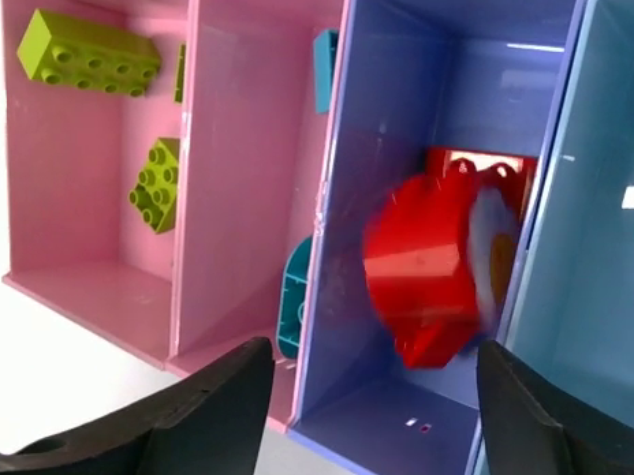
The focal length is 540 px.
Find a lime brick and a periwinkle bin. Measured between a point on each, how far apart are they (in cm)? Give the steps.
Lime brick: at (70, 51), depth ≈ 27.2 cm
Periwinkle bin: at (458, 62), depth ≈ 22.4 cm
Gap in the image plane ≈ 19.5 cm
Depth gap = 27.2 - 22.4 = 4.8 cm
Straight-line distance = sqrt(gap in the image plane^2 + depth gap^2) = sqrt(19.5^2 + 4.8^2) = 20.1 cm
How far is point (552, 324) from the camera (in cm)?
20.4
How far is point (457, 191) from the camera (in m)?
0.190
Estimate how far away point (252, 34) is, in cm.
22.7
